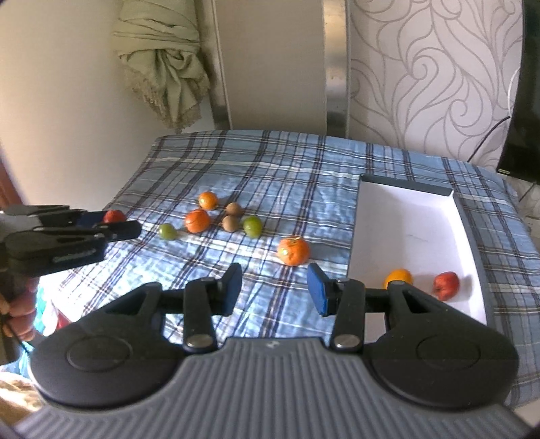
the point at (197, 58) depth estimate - 55.7 cm
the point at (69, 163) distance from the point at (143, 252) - 35.7 cm
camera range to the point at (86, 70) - 42.0 cm
